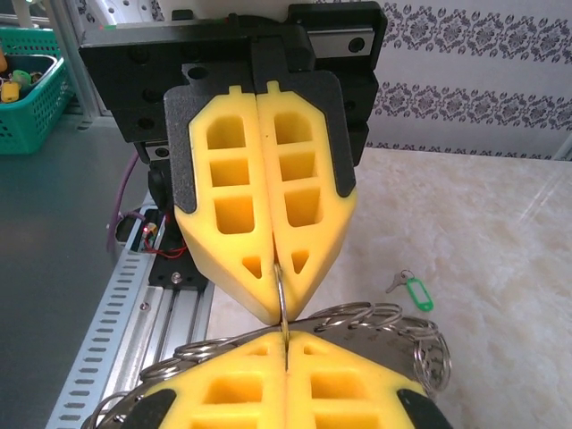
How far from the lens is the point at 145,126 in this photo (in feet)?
0.438

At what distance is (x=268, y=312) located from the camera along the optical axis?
9.2cm

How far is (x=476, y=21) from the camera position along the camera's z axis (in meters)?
0.597

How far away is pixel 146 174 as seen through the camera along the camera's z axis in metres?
0.582

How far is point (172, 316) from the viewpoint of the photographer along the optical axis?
406mm

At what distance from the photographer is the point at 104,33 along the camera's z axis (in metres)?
0.107

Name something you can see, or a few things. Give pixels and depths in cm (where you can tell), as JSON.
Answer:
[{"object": "bright green tag", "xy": [417, 293], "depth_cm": 45.3}, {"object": "green basket", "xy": [31, 89], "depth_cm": 55.4}, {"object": "keyring", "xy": [375, 316]}, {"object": "keys", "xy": [395, 282], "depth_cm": 46.3}]

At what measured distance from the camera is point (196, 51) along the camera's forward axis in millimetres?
109

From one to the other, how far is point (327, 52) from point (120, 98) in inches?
2.96

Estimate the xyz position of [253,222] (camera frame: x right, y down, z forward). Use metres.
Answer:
(-0.010, 0.001, 0.103)

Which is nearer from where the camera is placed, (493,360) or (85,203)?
(493,360)

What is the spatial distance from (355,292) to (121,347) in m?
0.279

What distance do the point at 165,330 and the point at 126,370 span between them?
55 mm

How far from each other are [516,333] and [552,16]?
1.769 ft

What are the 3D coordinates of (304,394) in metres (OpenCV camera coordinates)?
(0.003, 0.032, 0.063)

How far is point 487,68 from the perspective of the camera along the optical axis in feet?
2.143

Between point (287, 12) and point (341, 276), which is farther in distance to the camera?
point (341, 276)

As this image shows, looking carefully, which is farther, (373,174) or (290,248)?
(373,174)
